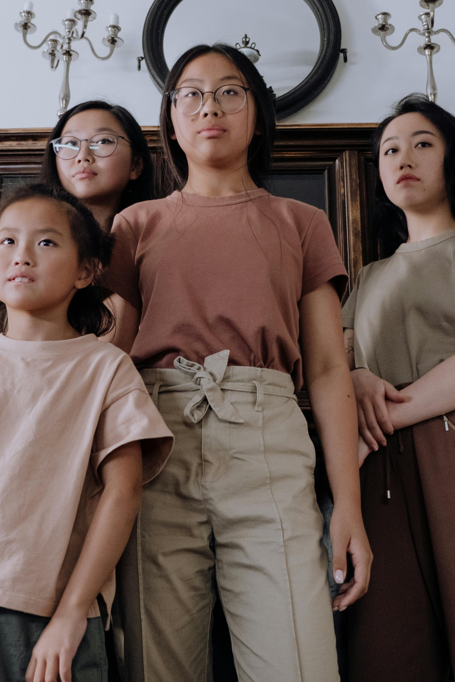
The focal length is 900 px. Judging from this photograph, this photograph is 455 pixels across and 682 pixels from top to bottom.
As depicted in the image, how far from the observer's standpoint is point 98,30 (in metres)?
2.22

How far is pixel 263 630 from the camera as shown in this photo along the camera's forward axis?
1211 millimetres

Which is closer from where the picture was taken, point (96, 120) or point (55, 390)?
point (55, 390)

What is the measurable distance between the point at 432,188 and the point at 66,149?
0.70m

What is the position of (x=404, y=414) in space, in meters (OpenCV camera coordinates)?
(0.28, 0.11, 1.44)

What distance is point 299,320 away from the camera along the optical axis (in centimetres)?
142

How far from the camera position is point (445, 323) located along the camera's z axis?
154 cm

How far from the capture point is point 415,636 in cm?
140

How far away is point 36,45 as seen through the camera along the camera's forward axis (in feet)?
7.29

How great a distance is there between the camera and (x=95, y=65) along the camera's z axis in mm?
2206

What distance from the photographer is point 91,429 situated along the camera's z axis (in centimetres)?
117

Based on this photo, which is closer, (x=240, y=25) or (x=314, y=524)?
(x=314, y=524)

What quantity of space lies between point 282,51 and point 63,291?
47.2 inches

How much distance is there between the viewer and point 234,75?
145 cm

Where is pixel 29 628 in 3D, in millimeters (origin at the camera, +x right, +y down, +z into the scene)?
(-237, 340, 1116)

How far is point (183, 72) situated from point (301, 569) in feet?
2.65

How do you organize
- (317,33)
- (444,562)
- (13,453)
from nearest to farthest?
1. (13,453)
2. (444,562)
3. (317,33)

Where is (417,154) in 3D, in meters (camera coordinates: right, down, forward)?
(0.36, -0.36, 1.68)

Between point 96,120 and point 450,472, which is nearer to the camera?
point 450,472

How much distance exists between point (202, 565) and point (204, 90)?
2.40ft

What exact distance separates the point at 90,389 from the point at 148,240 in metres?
0.31

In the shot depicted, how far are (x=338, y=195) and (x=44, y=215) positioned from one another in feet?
2.73

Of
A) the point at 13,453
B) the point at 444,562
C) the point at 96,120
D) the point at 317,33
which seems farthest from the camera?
the point at 317,33
